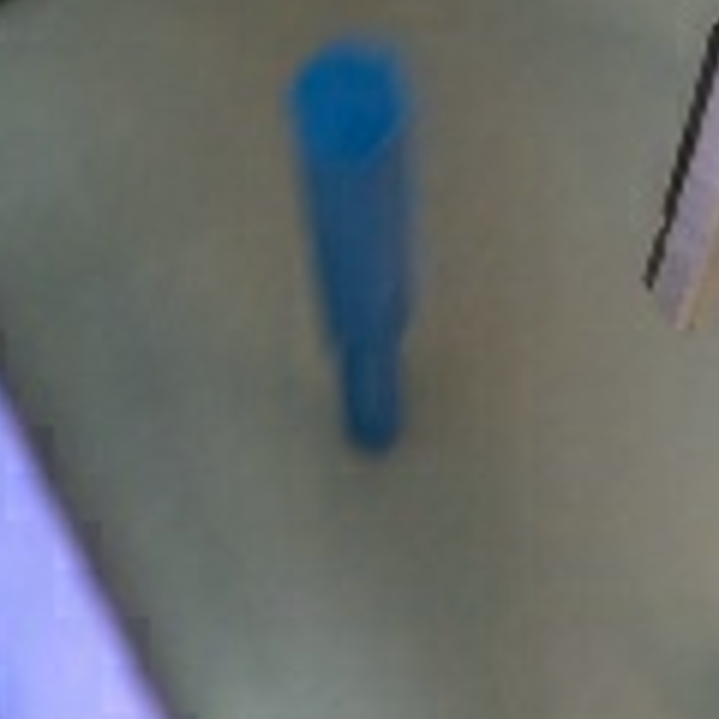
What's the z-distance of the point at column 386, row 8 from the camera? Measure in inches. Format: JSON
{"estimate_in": 12.1}
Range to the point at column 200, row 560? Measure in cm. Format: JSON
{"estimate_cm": 24.2}
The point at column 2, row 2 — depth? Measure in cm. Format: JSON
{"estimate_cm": 31.5}
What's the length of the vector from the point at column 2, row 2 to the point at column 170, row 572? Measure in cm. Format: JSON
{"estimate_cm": 16.6}
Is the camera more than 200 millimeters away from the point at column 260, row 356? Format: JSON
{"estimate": true}
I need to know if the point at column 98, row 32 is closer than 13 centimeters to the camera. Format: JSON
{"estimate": false}
